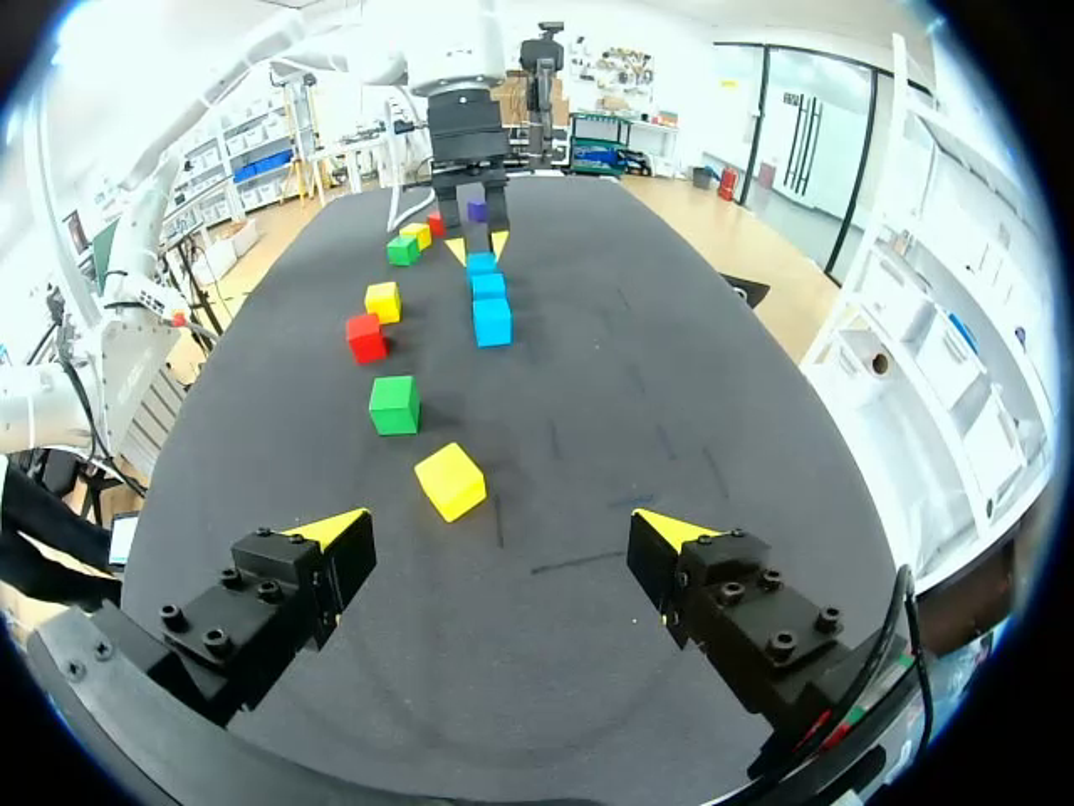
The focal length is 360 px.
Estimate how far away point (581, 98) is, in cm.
308.0
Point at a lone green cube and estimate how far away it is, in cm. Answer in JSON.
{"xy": [395, 403], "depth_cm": 23.0}
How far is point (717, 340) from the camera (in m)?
0.323
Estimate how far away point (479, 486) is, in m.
0.200
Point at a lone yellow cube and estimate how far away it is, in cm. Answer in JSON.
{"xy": [450, 482], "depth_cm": 19.1}
